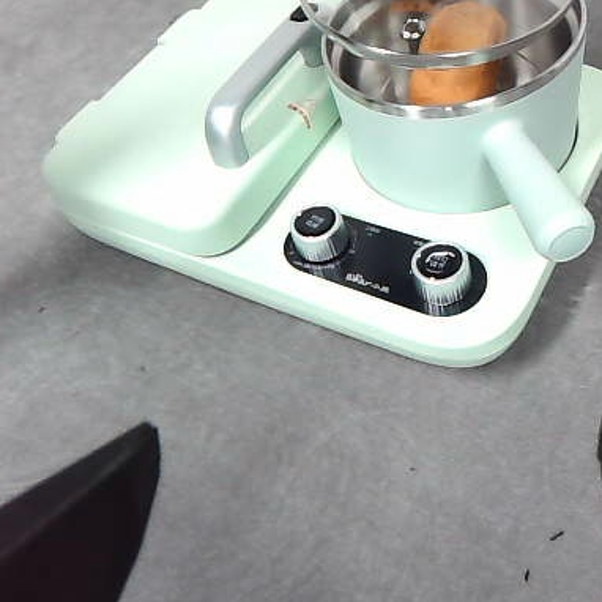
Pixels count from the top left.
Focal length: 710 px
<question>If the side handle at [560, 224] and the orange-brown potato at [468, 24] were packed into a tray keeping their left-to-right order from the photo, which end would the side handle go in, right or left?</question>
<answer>right</answer>
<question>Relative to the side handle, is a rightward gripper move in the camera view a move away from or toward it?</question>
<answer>toward</answer>
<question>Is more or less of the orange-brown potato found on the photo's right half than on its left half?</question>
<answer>more</answer>
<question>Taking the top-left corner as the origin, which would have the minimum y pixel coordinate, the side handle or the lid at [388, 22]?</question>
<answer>the lid</answer>
